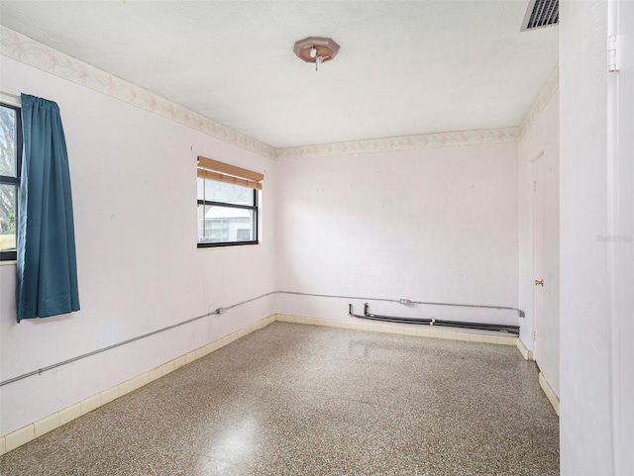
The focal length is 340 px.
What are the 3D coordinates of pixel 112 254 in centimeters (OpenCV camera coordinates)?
(-163, 13, 269)

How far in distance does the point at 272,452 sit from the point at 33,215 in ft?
6.89

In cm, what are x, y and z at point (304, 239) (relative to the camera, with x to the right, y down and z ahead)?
(-18, 3, 495)

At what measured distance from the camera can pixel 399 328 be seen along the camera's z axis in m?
4.48

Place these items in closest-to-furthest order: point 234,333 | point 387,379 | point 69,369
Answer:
1. point 69,369
2. point 387,379
3. point 234,333

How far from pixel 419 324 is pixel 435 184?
1806 millimetres

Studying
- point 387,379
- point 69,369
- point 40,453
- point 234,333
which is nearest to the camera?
point 40,453

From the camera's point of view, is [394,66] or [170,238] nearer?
[394,66]

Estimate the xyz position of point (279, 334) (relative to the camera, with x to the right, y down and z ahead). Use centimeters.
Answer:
(-49, 127, 441)

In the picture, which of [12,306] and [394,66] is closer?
[12,306]

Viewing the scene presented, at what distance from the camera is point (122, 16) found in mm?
1960

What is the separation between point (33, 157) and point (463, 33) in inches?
111

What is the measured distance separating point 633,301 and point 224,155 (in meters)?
3.90

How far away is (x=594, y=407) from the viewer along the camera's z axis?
2.73ft

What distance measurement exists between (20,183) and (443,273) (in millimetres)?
4189

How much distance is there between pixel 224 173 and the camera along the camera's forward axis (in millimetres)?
3963

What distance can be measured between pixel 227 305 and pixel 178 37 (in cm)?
283

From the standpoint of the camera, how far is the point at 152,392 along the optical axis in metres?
2.81

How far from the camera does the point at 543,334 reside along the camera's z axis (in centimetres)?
304

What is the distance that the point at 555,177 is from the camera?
2.58m

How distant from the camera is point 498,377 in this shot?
3.11 m

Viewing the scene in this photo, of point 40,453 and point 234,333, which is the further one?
point 234,333

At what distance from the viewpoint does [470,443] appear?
83.8 inches
